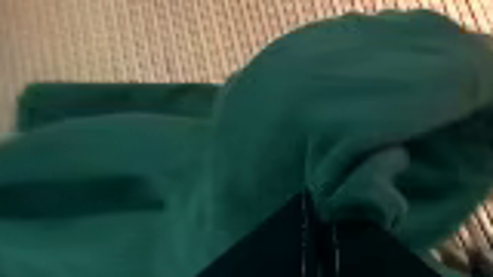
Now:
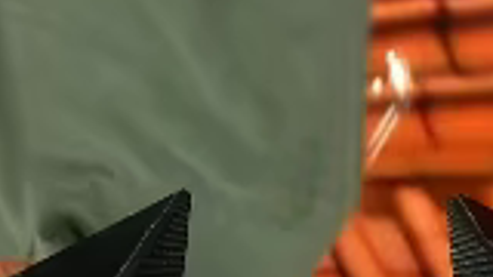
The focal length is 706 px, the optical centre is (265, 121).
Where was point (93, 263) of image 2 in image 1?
on the gripper
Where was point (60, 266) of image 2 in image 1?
on the gripper
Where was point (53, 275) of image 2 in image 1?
on the gripper
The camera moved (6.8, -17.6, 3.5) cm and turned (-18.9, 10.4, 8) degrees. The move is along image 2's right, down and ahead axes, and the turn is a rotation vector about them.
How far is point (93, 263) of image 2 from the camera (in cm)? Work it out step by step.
Match in image 1: it moves with the camera, so can't triangulate
Depth ≈ 13.1 cm
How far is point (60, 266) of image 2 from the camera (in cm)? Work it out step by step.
Match in image 1: it moves with the camera, so can't triangulate
Depth ≈ 12.8 cm
